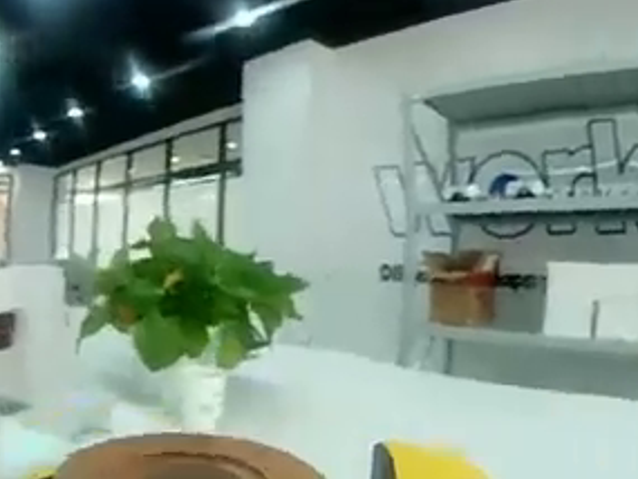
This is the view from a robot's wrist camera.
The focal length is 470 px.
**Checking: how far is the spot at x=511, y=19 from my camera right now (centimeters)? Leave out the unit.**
262.2

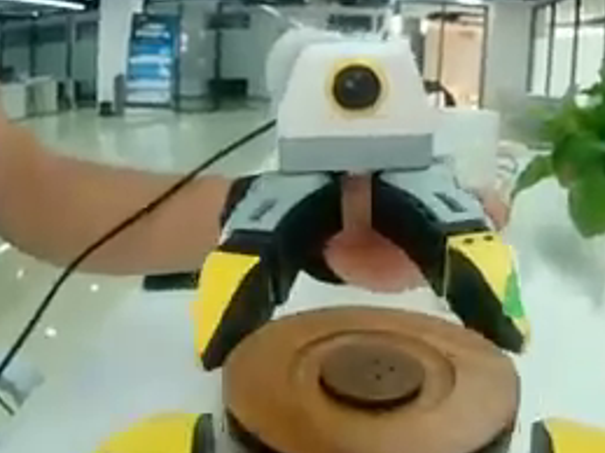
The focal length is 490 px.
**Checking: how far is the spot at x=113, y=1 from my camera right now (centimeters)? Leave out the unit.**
544.1

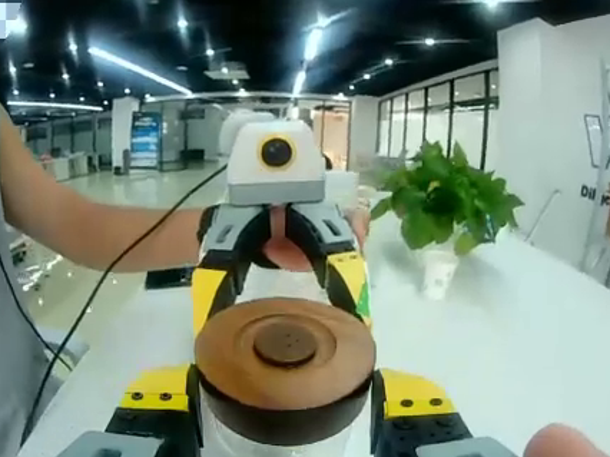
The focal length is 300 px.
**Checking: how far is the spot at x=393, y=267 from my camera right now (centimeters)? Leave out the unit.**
69.4

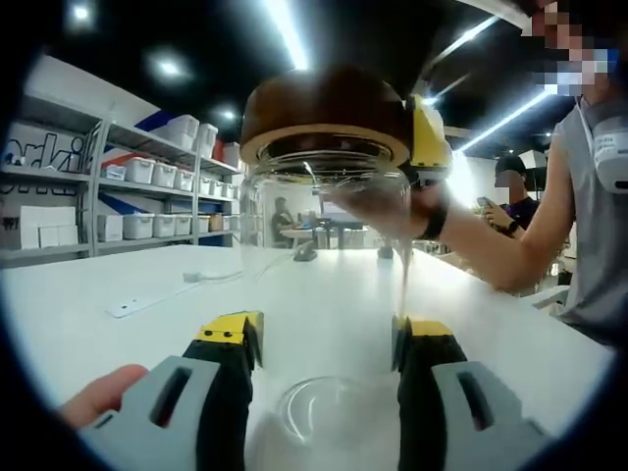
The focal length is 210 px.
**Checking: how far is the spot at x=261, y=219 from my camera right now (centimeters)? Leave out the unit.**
8.1

